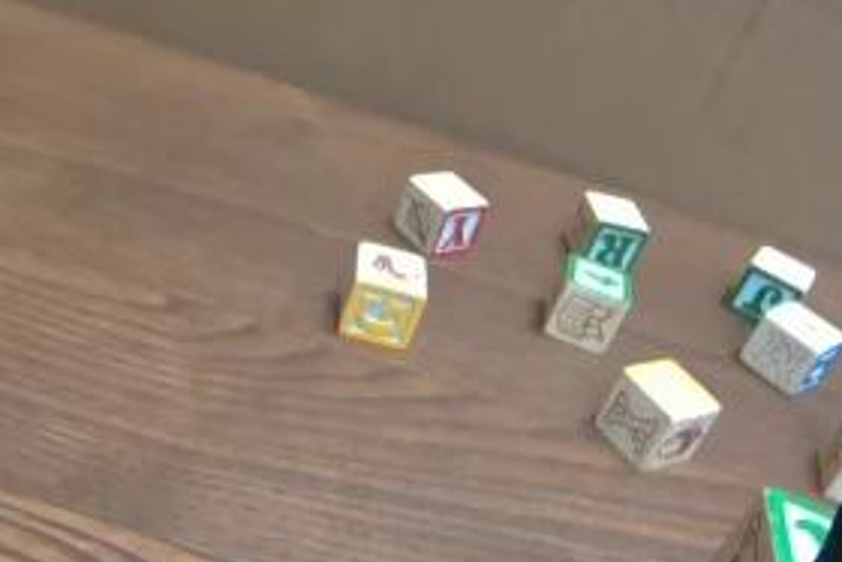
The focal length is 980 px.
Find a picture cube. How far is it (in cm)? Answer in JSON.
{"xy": [657, 419], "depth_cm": 38.1}
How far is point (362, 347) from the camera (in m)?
0.411
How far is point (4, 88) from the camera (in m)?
0.526
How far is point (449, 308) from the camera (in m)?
0.454
